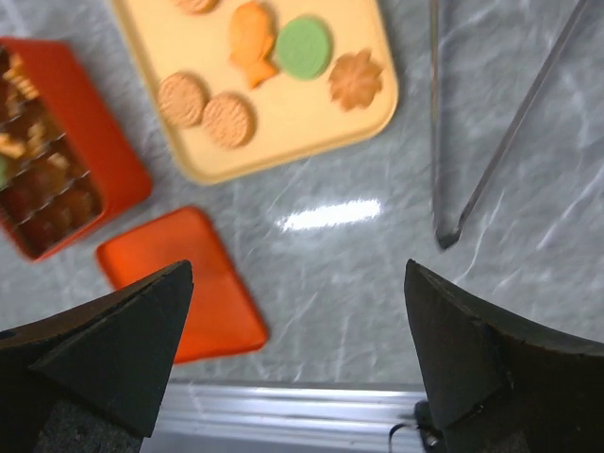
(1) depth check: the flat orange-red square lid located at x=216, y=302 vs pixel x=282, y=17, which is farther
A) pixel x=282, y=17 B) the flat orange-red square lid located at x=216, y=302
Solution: B)
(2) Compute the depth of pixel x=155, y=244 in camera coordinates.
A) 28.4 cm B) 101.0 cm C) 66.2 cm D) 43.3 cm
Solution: D)
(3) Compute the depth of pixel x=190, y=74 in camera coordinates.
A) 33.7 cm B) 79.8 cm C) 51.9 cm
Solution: A)
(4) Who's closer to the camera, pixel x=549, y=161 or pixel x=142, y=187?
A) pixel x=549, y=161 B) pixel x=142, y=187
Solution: A)
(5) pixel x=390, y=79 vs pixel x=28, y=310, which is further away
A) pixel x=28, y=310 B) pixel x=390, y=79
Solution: A)
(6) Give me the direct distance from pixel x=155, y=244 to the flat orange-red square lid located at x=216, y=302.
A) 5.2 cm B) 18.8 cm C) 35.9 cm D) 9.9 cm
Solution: D)
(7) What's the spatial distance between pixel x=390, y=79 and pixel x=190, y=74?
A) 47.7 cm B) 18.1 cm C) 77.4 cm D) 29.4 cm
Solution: B)
